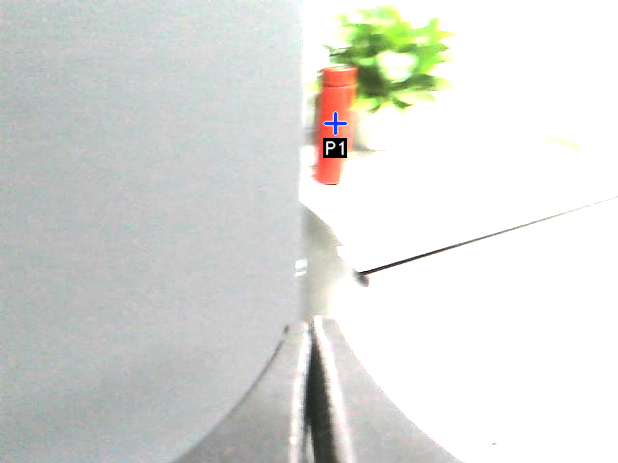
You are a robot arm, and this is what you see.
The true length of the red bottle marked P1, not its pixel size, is 23.8 centimetres.
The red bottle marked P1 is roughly 7.1 centimetres across.
